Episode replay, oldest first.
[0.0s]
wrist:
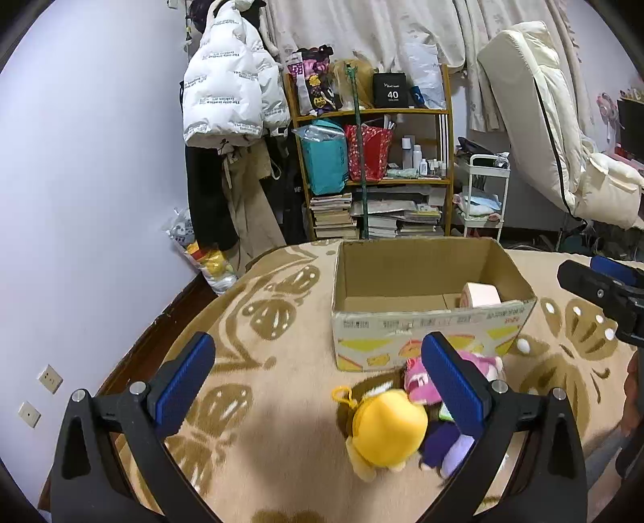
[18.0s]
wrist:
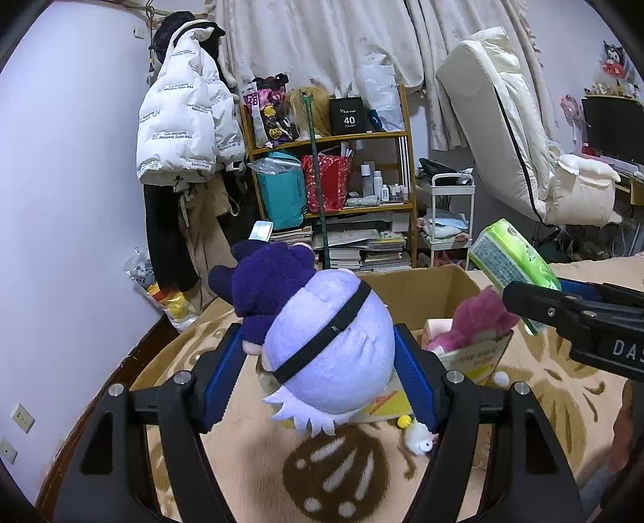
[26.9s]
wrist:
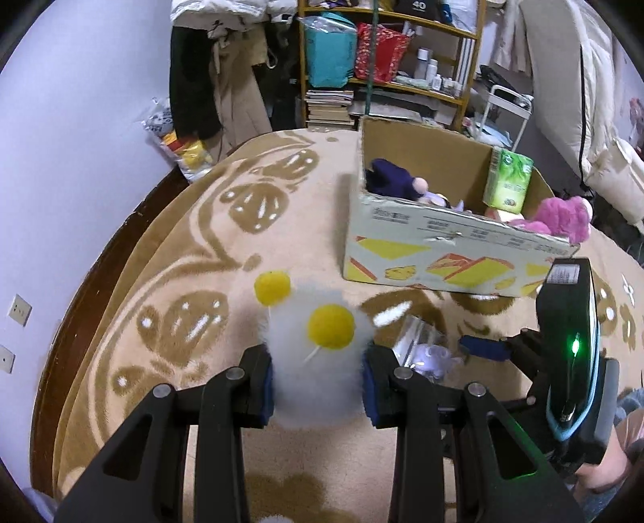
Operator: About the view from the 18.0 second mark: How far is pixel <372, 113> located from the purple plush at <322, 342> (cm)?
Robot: 109.0
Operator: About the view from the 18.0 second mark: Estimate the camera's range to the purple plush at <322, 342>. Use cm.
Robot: 9.1
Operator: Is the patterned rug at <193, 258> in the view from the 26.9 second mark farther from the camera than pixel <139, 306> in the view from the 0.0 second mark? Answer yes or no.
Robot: No
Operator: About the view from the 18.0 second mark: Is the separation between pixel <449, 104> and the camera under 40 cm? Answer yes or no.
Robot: No
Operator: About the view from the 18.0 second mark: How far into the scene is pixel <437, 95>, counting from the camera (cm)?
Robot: 92.3
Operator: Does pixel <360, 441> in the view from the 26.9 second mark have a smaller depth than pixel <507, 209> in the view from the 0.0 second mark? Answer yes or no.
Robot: Yes
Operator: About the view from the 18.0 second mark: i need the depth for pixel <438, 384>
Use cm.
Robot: 7.0
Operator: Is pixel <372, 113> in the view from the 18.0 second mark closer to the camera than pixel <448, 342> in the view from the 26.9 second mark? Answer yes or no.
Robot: No
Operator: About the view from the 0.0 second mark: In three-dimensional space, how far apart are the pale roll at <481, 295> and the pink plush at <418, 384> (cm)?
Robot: 16.1
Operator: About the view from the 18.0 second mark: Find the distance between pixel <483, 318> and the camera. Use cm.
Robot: 17.5
